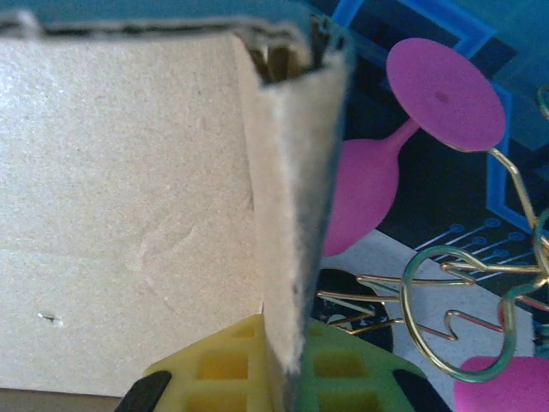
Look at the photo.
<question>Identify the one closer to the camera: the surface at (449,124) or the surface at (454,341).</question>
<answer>the surface at (449,124)</answer>
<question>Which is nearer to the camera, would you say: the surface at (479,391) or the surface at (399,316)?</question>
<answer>the surface at (479,391)</answer>
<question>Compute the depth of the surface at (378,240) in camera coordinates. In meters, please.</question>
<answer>around 0.51 m</answer>
